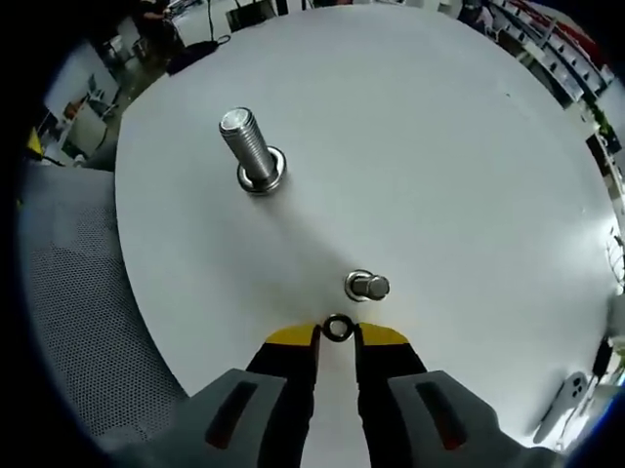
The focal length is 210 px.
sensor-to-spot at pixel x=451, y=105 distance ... 19 cm
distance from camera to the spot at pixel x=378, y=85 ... 19 cm
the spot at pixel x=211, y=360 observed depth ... 12 cm
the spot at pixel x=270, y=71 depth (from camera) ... 20 cm
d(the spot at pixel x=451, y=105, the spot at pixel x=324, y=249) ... 24 cm
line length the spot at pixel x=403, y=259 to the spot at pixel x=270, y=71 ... 27 cm
